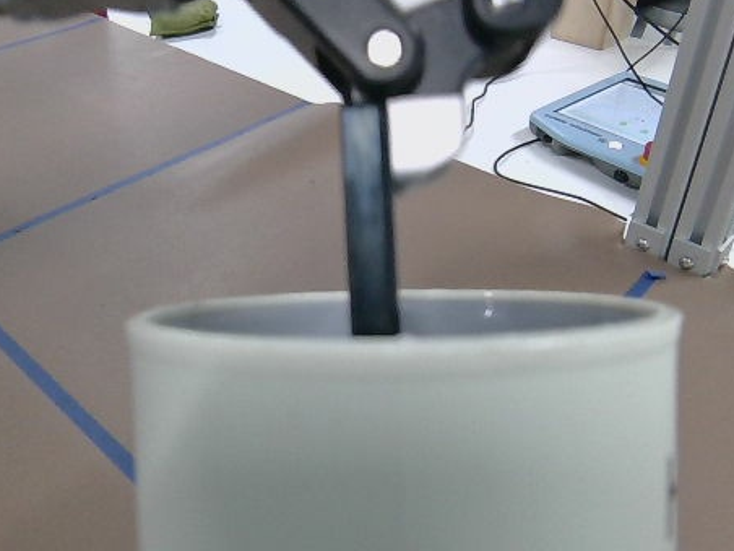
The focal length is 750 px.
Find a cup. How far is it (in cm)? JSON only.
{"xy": [452, 485], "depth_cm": 9.6}
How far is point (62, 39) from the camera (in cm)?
95.7
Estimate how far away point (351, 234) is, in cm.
13.1
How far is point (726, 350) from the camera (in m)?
0.478
